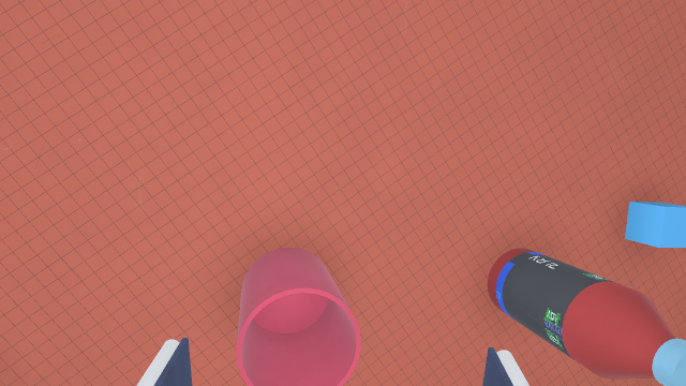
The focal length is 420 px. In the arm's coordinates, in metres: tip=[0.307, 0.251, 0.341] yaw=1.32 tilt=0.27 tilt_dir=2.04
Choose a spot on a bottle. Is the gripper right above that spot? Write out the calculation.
Bottle: pixel (587, 317)
Going straight down, the gripper lands at: (279, 212)
Offset right in the image ≈ 0.200 m
Offset up in the image ≈ -0.052 m
Image right, in the arm's axes = (cos(yaw), sin(yaw)) = (cos(1.32), sin(1.32)) = (0.248, 0.969)
Image up, in the arm's axes = (-sin(yaw), cos(yaw)) = (-0.969, 0.248)
Move = offset right · image right + offset up · image up = 0.200 · (0.248, 0.969) + (-0.052) · (-0.969, 0.248) = (0.100, 0.181) m
Target = tip + move = (0.307, 0.251) + (0.100, 0.181) = (0.407, 0.432) m
Length of the move = √(0.100² + 0.181²) = 0.207 m
Lined up (within 0.02 m)? 0.207 ≥ 0.02, so no
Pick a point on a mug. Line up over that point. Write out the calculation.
Mug: pixel (295, 324)
Going straight down, the gripper lands at: (279, 212)
Offset right in the image ≈ 0.014 m
Offset up in the image ≈ -0.096 m
Image right, in the arm's axes = (cos(yaw), sin(yaw)) = (cos(1.32), sin(1.32)) = (0.248, 0.969)
Image up, in the arm's axes = (-sin(yaw), cos(yaw)) = (-0.969, 0.248)
Move = offset right · image right + offset up · image up = 0.014 · (0.248, 0.969) + (-0.096) · (-0.969, 0.248) = (0.096, -0.010) m
Target = tip + move = (0.307, 0.251) + (0.096, -0.010) = (0.403, 0.241) m
Length of the move = √(0.096² + (-0.010)²) = 0.097 m
Lined up to begin with (within 0.02 m)? 0.097 ≥ 0.02, so no
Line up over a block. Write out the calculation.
Block: pixel (657, 224)
Going straight down, the gripper lands at: (279, 212)
Offset right in the image ≈ 0.346 m
Offset up in the image ≈ -0.005 m
Image right, in the arm's axes = (cos(yaw), sin(yaw)) = (cos(1.32), sin(1.32)) = (0.248, 0.969)
Image up, in the arm's axes = (-sin(yaw), cos(yaw)) = (-0.969, 0.248)
Move = offset right · image right + offset up · image up = 0.346 · (0.248, 0.969) + (-0.005) · (-0.969, 0.248) = (0.091, 0.334) m
Target = tip + move = (0.307, 0.251) + (0.091, 0.334) = (0.398, 0.585) m
Length of the move = √(0.091² + 0.334²) = 0.346 m
Lined up to begin with (within 0.02 m)? 0.346 ≥ 0.02, so no
